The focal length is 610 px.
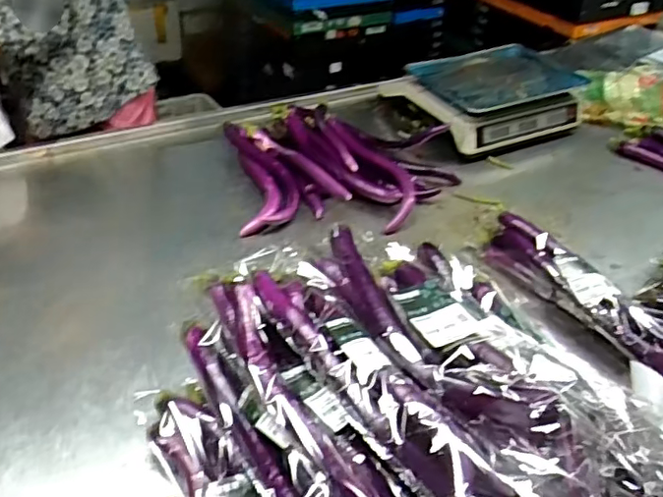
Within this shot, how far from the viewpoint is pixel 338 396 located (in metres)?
0.529

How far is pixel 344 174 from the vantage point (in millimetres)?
1043

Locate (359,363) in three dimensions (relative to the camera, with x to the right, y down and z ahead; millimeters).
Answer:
(24, 101, 532)

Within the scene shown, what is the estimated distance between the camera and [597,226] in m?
0.992

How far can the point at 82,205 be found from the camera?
1.194 m

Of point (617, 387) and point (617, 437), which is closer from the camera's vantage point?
point (617, 437)

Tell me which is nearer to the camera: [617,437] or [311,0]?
[617,437]

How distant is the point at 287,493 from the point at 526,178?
845mm

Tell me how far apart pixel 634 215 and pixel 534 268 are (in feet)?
0.908

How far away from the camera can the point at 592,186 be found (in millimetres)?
1102

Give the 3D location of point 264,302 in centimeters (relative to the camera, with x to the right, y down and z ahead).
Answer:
(-6.7, 5.3, 60.5)

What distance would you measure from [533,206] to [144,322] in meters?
0.684

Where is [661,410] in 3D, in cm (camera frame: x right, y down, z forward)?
(38.6, 18.9, 71.2)

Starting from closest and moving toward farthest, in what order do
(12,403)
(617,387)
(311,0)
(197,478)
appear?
(197,478), (12,403), (617,387), (311,0)

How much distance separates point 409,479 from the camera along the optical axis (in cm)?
46.1

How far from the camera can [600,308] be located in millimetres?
790

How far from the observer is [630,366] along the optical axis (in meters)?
0.756

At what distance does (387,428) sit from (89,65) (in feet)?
3.256

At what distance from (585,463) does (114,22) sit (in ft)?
3.671

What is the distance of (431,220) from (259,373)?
1.816 feet

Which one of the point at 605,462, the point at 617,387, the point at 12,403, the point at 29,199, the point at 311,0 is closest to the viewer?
the point at 605,462

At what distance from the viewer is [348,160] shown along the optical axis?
105.6 centimetres

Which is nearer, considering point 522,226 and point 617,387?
point 617,387
